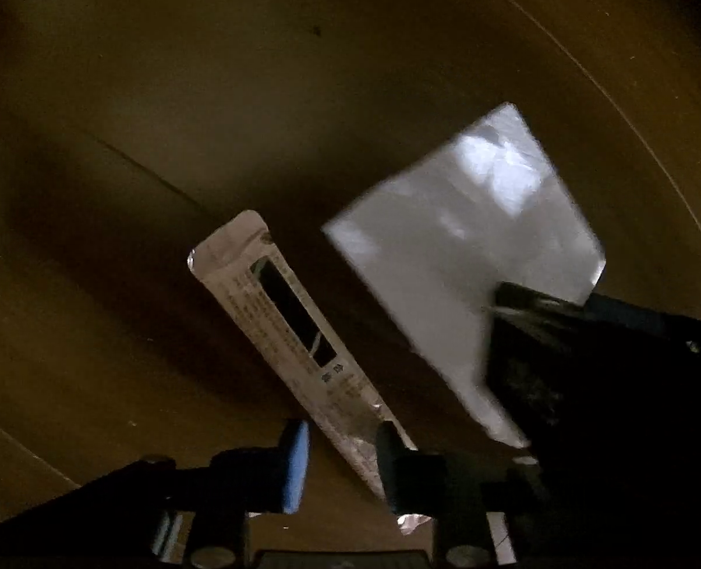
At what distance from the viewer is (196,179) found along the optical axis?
0.452 feet

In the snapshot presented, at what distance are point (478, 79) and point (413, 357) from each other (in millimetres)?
108

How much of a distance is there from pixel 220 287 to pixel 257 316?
1.5 centimetres

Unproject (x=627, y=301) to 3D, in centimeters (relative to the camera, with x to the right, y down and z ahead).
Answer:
(12.7, 0.5, 17.3)

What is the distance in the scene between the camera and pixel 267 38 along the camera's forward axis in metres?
0.130

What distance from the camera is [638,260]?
169mm

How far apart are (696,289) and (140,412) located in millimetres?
271

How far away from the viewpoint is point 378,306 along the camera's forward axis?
15.7cm

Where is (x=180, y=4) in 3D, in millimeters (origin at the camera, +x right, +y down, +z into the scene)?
(-58, -99, 121)

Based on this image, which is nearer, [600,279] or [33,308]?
[33,308]

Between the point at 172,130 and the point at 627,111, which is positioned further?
the point at 627,111

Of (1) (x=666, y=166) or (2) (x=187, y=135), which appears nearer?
(2) (x=187, y=135)

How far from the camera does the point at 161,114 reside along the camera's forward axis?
130mm

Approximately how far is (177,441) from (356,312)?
87mm

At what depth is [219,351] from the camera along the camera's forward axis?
0.151 m

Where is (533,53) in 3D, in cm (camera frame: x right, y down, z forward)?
(7.1, -9.2, 14.5)

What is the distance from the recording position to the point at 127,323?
0.144 metres

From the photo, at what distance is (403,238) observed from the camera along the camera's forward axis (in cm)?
15.1

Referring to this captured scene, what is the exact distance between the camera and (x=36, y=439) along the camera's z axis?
14.5 centimetres

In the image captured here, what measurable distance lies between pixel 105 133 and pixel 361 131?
0.089m

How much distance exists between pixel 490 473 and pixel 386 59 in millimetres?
132
